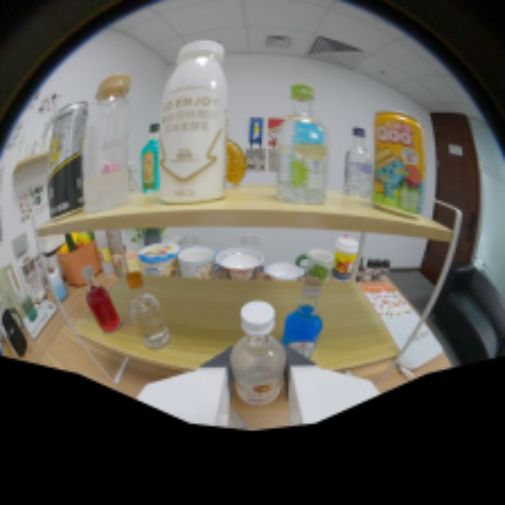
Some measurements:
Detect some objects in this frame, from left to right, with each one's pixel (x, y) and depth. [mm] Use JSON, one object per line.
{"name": "small red bottle", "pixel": [98, 298], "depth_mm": 188}
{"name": "clear bottle with cork", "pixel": [145, 307], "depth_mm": 182}
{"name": "green glass bottle", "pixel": [149, 176], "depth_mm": 220}
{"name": "white milk bottle", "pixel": [195, 98], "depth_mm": 96}
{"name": "white bowl", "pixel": [237, 262], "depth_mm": 620}
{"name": "white bowl", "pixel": [280, 269], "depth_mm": 644}
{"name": "clear bottle with green cap", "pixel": [303, 138], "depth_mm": 113}
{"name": "blue glass bottle", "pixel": [303, 328], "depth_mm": 176}
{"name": "yellow bottle with white cap", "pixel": [346, 246], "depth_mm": 592}
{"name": "orange drink can", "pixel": [400, 163], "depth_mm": 110}

